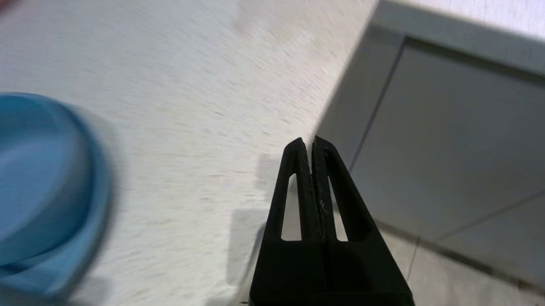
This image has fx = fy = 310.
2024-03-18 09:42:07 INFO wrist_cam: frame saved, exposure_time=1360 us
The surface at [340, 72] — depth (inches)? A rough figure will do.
12

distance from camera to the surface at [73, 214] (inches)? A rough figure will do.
8

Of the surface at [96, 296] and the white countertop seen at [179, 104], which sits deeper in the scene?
white countertop seen at [179, 104]

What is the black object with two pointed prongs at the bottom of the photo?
It looks like the gripper that the camera is mounted on.

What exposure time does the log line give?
The log line gives an exposure time of 1360 us.

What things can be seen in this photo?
A pale countertop, blue rounded dishware, a black gripper, grey cabinet fronts and part of the floor are in view.

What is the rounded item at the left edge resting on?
It is resting on the pale countertop.

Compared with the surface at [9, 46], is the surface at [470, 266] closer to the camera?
No

